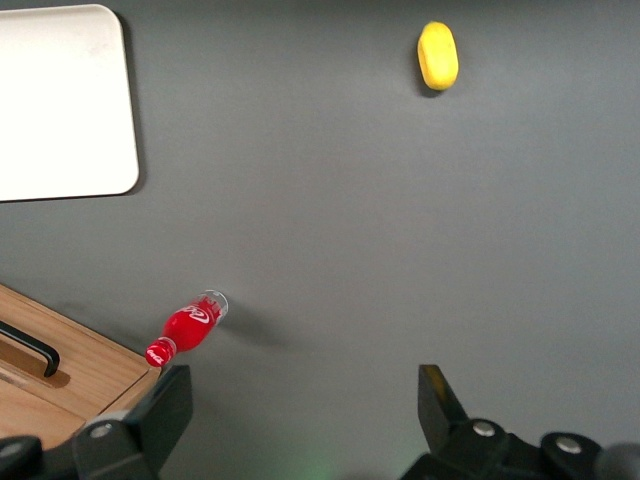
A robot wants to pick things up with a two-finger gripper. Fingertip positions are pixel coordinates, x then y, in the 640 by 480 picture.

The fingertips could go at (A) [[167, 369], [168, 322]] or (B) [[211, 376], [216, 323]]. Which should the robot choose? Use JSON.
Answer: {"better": "A", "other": "misses"}

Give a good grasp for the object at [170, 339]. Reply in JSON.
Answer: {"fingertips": [[148, 333], [178, 363]]}

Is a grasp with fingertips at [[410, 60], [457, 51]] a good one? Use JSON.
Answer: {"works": true}

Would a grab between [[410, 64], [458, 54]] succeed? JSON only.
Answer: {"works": true}

